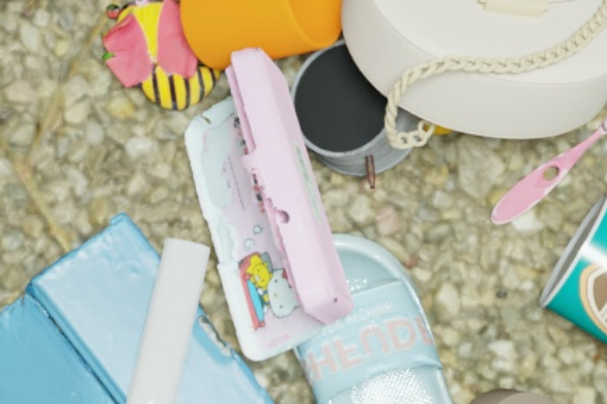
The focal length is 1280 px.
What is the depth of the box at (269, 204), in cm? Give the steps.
Opposite edges: (235, 51), (318, 330)
Physical span: about 21.0 cm
Span in pixels = sqrt((318 - 235)^2 + (330 - 51)^2) = 291 px
Depth = focal length * physical span / span in pixels = 1280 * 21.0 / 291 = 92.4 cm
